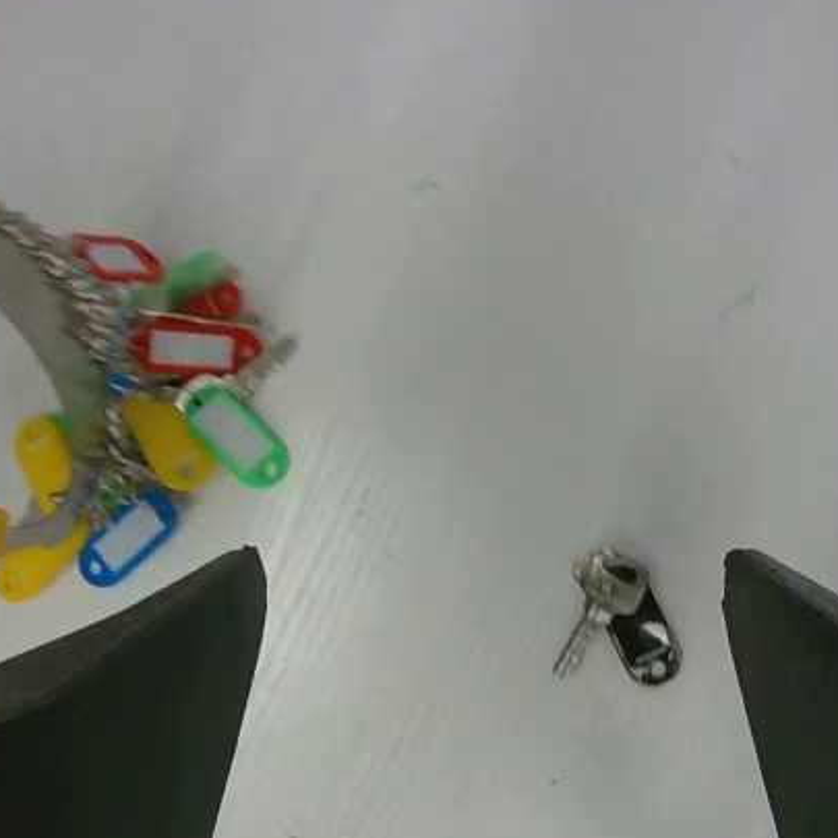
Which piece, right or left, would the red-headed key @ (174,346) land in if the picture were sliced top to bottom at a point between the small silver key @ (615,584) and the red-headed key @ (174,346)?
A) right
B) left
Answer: B
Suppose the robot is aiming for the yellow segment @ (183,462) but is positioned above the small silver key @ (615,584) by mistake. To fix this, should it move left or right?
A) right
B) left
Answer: B
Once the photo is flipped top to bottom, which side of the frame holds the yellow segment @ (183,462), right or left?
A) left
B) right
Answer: A
